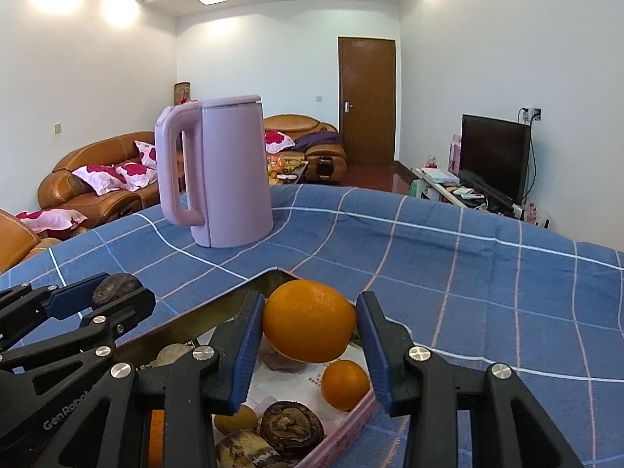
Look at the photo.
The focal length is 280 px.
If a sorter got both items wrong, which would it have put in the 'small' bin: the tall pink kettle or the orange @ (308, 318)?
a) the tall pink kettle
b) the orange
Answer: a
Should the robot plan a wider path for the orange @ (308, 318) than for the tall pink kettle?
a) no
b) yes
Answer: a
